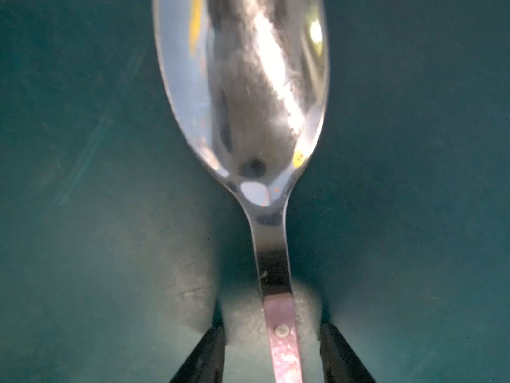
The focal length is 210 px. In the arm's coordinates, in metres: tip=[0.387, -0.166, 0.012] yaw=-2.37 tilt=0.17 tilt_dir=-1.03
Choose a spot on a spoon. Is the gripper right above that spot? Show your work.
Spoon: pixel (255, 55)
Where the gripper would land: (273, 325)
Offset right in the image ≈ -0.006 m
Offset up in the image ≈ 0.096 m
Image right, in the arm's axes = (cos(yaw), sin(yaw)) = (cos(-2.37), sin(-2.37)) = (-0.717, -0.697)
Image up, in the arm's axes = (-sin(yaw), cos(yaw)) = (0.697, -0.717)
Move = offset right * image right + offset up * image up = -0.006 * (-0.717, -0.697) + 0.096 * (0.697, -0.717) = (0.071, -0.065) m
Target = tip + move = (0.387, -0.166) + (0.071, -0.065) = (0.458, -0.231) m
Length of the move = sqrt(0.071^2 + (-0.065)^2) = 0.096 m
Lined up (within 0.02 m)? 0.096 >= 0.02, so no
